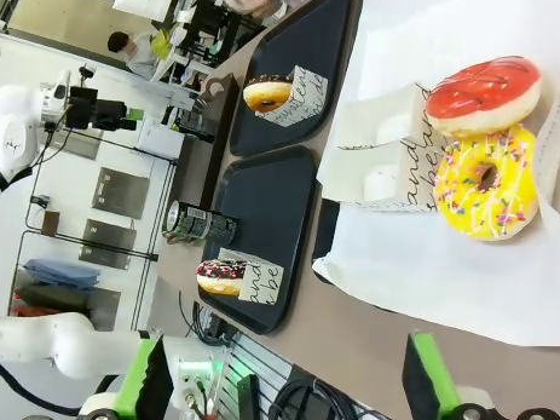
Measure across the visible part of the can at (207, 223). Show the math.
True size ≈ 11.9 cm
Edge pixels: (167, 216), (236, 229)
Size in pixels = √((236 - 167)² + (229 - 216)²) = 70 px
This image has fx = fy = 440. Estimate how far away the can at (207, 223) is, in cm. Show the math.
Distance from the camera = focal length · true size / size in pixels = 440 · 11.9 / 70 = 74.8 cm
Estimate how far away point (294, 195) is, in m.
0.60
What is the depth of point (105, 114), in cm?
86.6
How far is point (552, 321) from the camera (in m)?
0.24
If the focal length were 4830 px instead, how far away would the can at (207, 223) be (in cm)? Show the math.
Distance from the camera = focal length · true size / size in pixels = 4830 · 11.9 / 70 = 821.1 cm
